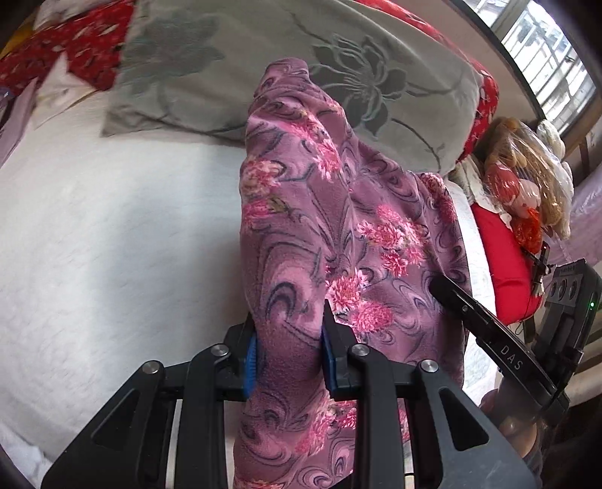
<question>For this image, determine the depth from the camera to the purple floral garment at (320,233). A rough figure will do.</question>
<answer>Roughly 100 mm.</answer>
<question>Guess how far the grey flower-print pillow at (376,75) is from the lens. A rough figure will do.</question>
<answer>Roughly 231 mm.</answer>
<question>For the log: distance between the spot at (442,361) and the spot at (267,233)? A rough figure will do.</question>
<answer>Roughly 164 mm.</answer>
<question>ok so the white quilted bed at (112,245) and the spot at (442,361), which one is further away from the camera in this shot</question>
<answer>The white quilted bed at (112,245).</answer>
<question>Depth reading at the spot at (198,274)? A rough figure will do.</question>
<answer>Roughly 191 mm.</answer>
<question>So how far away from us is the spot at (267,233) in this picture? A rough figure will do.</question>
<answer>Roughly 88 mm.</answer>
